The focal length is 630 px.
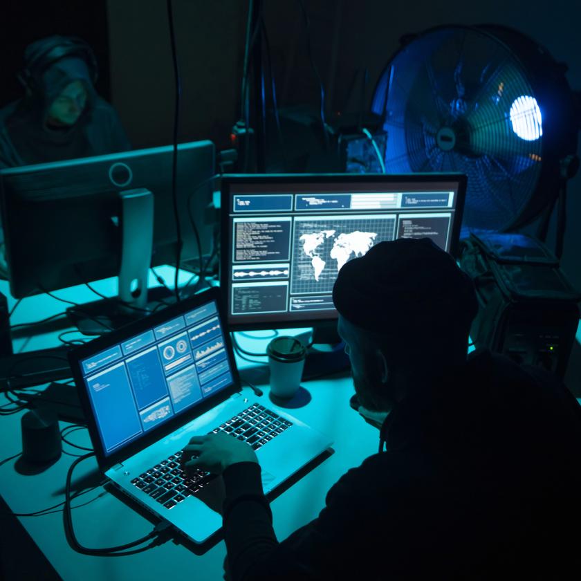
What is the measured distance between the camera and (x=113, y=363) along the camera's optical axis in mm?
1178

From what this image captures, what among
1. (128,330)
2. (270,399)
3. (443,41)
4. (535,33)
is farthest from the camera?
(535,33)

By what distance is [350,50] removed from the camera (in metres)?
3.66

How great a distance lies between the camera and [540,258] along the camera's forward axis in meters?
1.58

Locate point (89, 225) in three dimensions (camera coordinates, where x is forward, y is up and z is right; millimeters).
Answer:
(1587, 164, -510)

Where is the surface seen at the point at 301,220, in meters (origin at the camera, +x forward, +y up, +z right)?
(1.44, 0.16, 0.03)

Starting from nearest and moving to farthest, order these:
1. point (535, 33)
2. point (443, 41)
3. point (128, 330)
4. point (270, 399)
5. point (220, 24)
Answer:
point (128, 330) → point (270, 399) → point (443, 41) → point (535, 33) → point (220, 24)

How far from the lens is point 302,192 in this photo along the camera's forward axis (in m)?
1.42

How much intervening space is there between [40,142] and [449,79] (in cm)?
207

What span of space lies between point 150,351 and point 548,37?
7.00 ft

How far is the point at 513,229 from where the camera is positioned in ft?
5.75

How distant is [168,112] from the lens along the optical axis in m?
3.79

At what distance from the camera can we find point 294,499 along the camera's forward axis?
1169mm

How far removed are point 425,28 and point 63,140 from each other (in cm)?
186

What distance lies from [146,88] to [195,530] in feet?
10.2

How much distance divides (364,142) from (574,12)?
3.75 feet

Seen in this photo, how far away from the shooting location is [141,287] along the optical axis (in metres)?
1.75

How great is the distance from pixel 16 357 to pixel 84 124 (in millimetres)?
1921

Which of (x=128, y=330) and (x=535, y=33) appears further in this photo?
(x=535, y=33)

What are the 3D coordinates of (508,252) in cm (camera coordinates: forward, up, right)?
(161, 10, 56)

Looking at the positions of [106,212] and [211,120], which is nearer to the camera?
[106,212]

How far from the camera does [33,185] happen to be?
1.45 meters

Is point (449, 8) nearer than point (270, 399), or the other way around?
point (270, 399)
